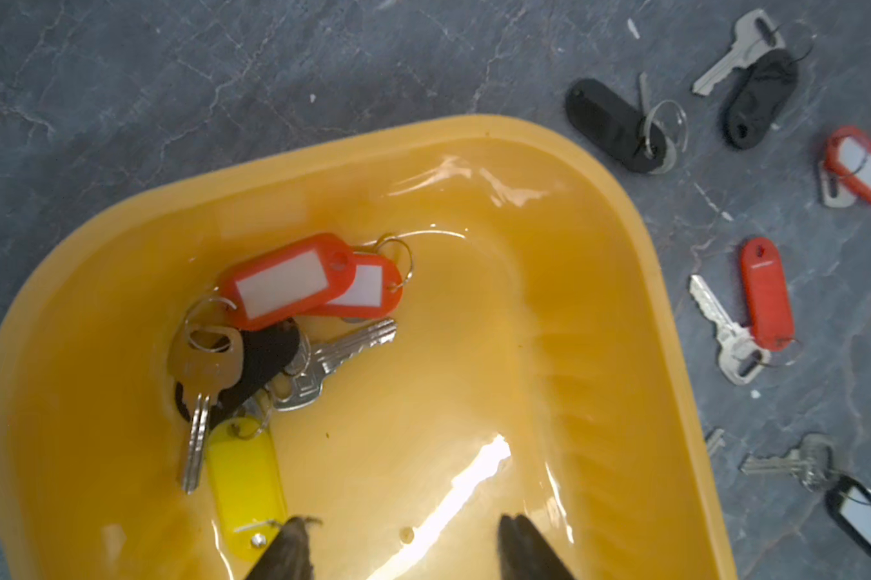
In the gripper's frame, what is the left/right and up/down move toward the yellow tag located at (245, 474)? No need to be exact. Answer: left: 6 centimeters; down: 4 centimeters
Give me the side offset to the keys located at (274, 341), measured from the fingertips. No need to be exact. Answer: left: 5 centimeters
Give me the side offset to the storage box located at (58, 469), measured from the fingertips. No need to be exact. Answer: left: 8 centimeters
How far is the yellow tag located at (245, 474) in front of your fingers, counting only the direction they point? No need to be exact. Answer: roughly 5 centimeters
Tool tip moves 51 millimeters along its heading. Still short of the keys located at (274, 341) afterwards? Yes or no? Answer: yes
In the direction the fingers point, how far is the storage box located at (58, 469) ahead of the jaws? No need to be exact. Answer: roughly 1 centimeter
